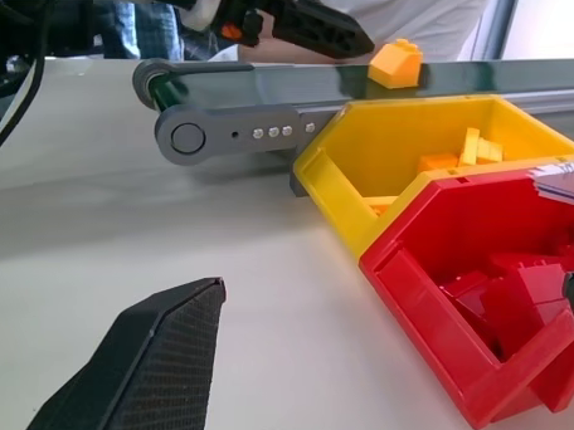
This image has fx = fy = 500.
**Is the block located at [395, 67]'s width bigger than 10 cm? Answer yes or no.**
no

